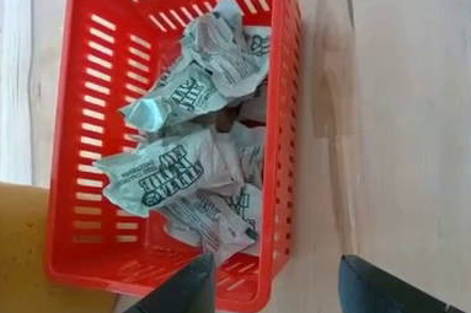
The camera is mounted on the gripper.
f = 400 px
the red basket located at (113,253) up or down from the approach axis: down
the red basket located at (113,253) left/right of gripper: left
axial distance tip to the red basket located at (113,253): 9 centimetres
